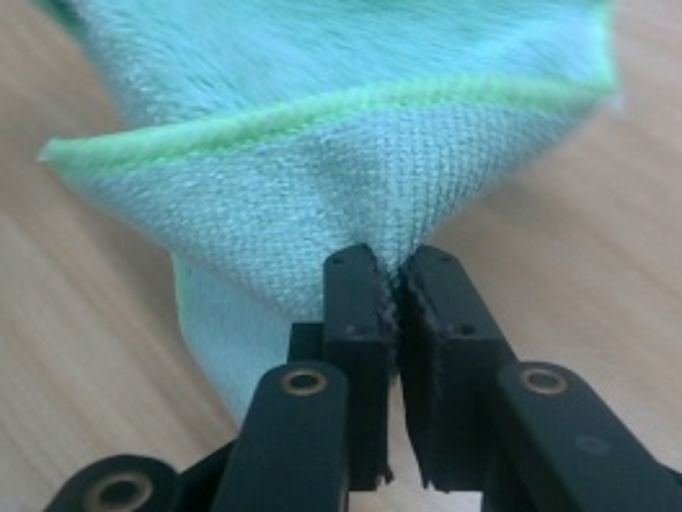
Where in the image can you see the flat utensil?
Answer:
Not in view
At which pixel can you see the cloth, and how far away, in inches?
Answer:
[347, 192], 4.7 in
Measured from the camera, is the spot at [32, 265] farther than the spot at [458, 197]?
Answer:
Yes
